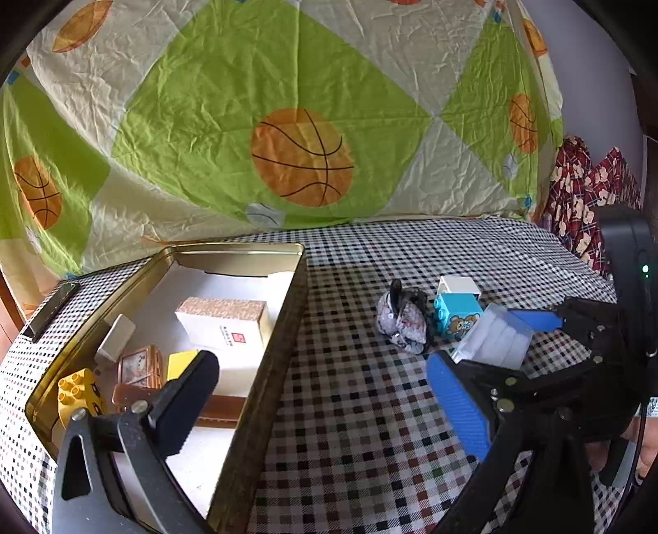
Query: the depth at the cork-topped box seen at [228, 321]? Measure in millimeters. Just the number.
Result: 178
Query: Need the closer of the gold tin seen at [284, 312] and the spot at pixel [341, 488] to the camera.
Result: spot at pixel [341, 488]
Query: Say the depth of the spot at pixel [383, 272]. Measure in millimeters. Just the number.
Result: 312
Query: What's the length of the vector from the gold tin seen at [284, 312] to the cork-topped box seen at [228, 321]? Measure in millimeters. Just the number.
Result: 43
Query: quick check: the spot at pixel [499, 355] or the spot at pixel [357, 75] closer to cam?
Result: spot at pixel [499, 355]
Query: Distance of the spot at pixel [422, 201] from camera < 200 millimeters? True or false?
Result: False
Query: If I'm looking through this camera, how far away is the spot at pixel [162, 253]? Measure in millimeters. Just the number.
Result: 281
